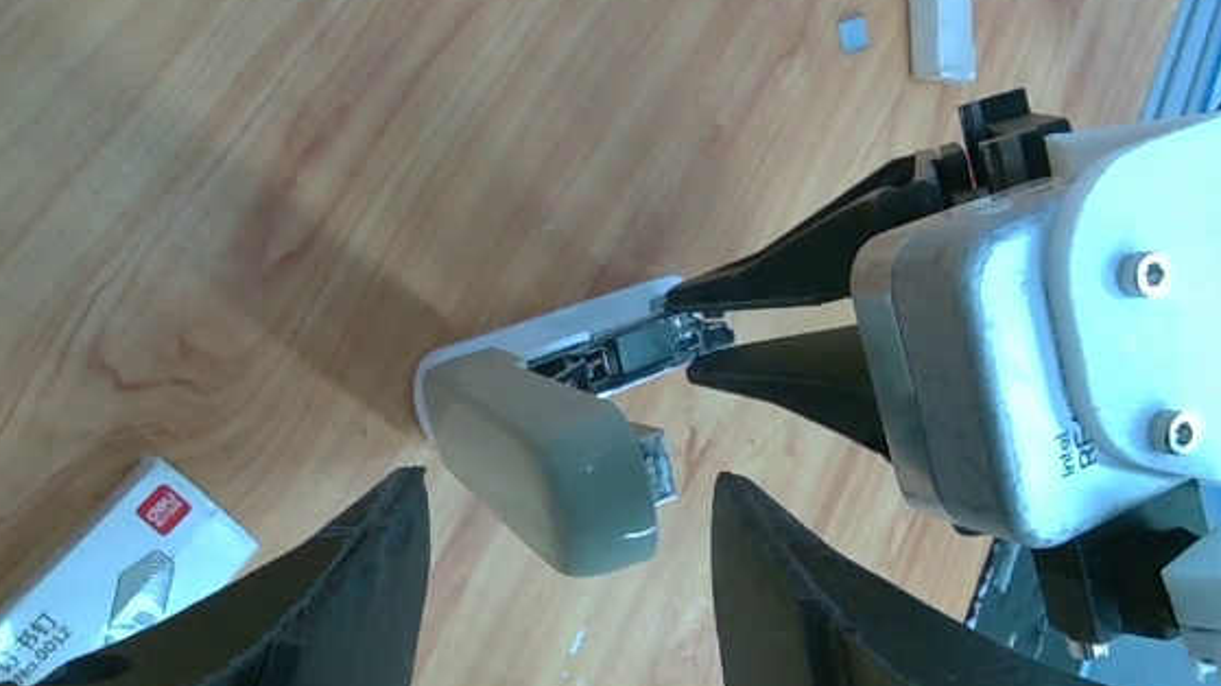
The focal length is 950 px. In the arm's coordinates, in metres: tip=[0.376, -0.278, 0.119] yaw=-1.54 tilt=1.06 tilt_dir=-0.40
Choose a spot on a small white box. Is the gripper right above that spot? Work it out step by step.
Small white box: at (162, 549)
Going straight down, the gripper lands at: (565, 488)
Gap right in the image ≈ -0.039 m
Gap up in the image ≈ -0.019 m
Image right, in the arm's axes = (cos(yaw), sin(yaw)) = (cos(-1.54), sin(-1.54)) = (0.031, -1.000)
Image up, in the arm's axes = (-sin(yaw), cos(yaw)) = (1.000, 0.031)
Move = gap right × image right + gap up × image up = -0.039 × (0.031, -1.000) + (-0.019) × (1.000, 0.031) = (-0.020, 0.038) m
Goal = tip + move = (0.376, -0.278) + (-0.020, 0.038) = (0.356, -0.240) m
Distance to move = √((-0.020)² + 0.038²) = 0.043 m
Lined up (within 0.02 m)? 0.043 ≥ 0.02, so no
